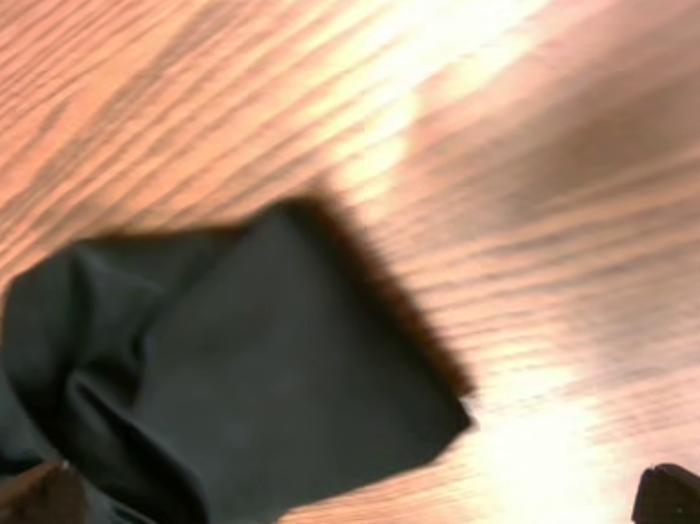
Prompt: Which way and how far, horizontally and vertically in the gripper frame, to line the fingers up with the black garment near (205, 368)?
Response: Left 2.7 in / down 2.8 in.

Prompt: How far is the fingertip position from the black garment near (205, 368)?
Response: Approximately 6.9 in.

